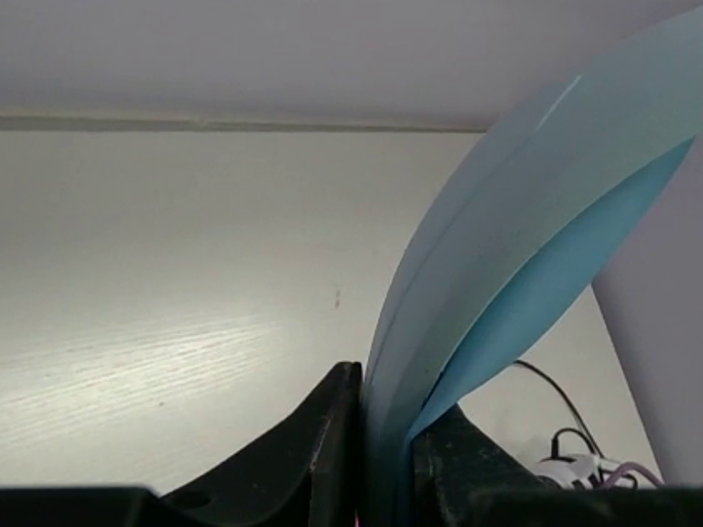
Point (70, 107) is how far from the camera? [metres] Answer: 0.583
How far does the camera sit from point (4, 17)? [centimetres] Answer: 46.3
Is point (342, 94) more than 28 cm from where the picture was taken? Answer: yes
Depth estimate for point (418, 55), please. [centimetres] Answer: 67.2
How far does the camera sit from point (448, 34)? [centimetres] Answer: 65.0
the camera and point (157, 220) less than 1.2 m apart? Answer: yes
